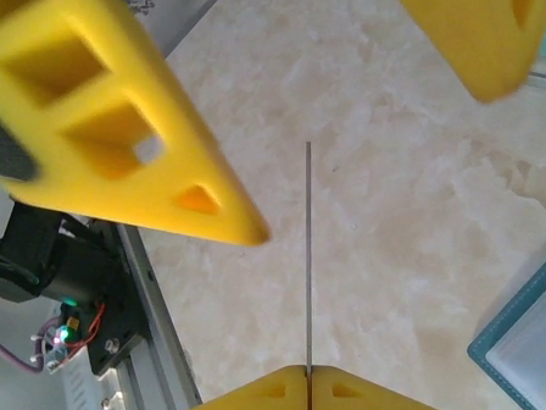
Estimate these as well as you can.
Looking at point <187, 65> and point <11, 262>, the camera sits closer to point <11, 262>.
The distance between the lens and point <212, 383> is 366 millimetres.
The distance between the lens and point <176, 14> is 703 millimetres.
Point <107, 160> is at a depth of 78 millimetres.
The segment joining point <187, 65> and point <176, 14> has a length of 129 millimetres.
